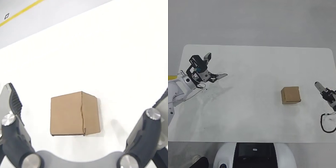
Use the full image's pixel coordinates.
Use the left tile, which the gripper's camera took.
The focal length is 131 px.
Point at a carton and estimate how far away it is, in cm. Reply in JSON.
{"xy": [74, 116], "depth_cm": 26.0}
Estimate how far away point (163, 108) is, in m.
0.082
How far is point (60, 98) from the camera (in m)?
0.289
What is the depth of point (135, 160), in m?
0.056
